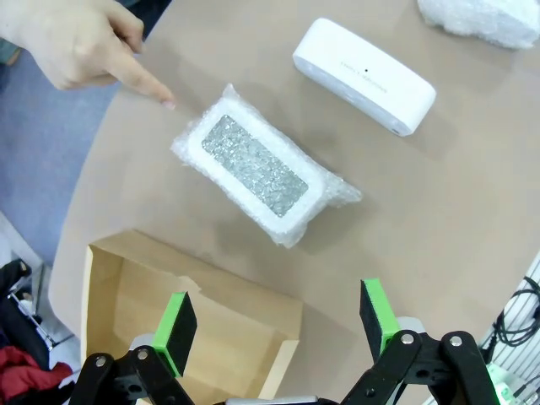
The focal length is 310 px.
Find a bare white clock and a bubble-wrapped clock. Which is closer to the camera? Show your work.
Bare white clock: pixel (364, 75), depth: about 24.5 cm
Bubble-wrapped clock: pixel (259, 171), depth: about 28.5 cm
Depths: 24.5 < 28.5
Closer: bare white clock
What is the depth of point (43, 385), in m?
1.185
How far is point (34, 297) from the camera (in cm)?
157.5
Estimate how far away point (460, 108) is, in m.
0.296
